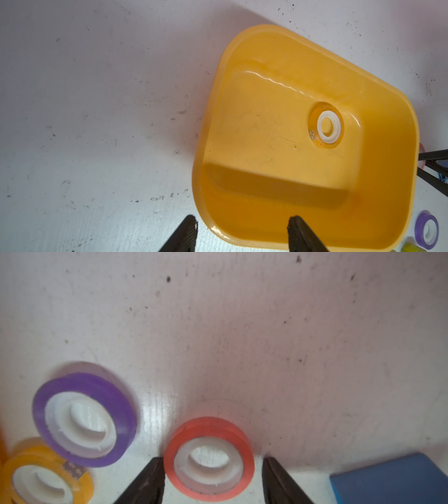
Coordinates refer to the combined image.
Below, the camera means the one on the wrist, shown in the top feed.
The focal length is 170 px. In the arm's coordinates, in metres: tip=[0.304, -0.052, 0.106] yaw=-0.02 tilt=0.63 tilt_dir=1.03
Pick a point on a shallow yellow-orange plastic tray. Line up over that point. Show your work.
Shallow yellow-orange plastic tray: at (261, 136)
Going straight down, the gripper lands at: (210, 185)
Error right in the image: about 0.059 m
Error up in the image: about 0.048 m
Image right, in the arm's axes = (cos(yaw), sin(yaw)) = (cos(-0.02), sin(-0.02)) = (1.000, -0.020)
Image up, in the arm's axes = (-sin(yaw), cos(yaw)) = (0.020, 1.000)
Move = error right * image right + error up * image up = 0.059 * (1.000, -0.020) + 0.048 * (0.020, 1.000) = (0.060, 0.047) m
Target = tip + move = (0.304, -0.052) + (0.060, 0.047) = (0.364, -0.005) m
Distance to move = sqrt(0.060^2 + 0.047^2) = 0.076 m
Lined up before the move (within 0.02 m)? 0.076 >= 0.02, so no
